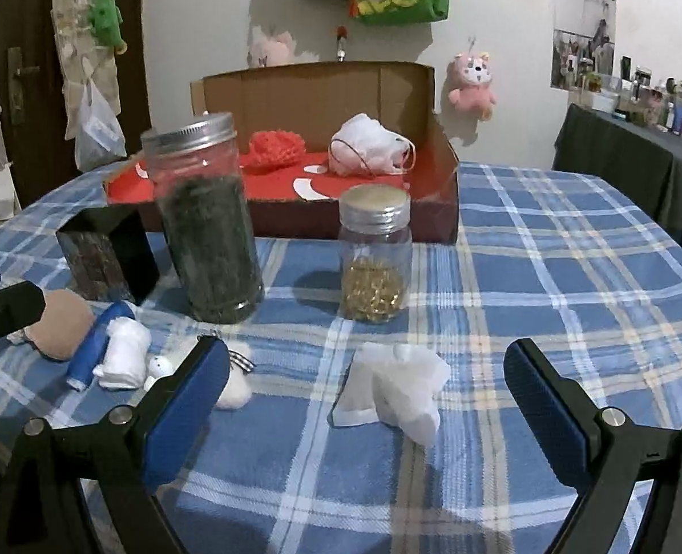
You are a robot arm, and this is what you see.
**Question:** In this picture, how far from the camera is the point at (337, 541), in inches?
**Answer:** approx. 4.5 inches

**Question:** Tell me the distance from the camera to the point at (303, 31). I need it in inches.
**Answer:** approx. 43.4 inches

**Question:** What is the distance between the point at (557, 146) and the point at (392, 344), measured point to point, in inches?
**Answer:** approx. 55.6 inches

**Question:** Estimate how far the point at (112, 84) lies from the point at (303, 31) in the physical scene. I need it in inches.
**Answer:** approx. 32.2 inches

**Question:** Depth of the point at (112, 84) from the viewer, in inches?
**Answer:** approx. 41.4 inches

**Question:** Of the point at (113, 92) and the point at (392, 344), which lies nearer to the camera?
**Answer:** the point at (392, 344)

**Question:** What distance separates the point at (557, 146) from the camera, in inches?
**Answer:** approx. 46.2 inches

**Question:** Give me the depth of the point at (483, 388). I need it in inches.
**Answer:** approx. 6.7 inches

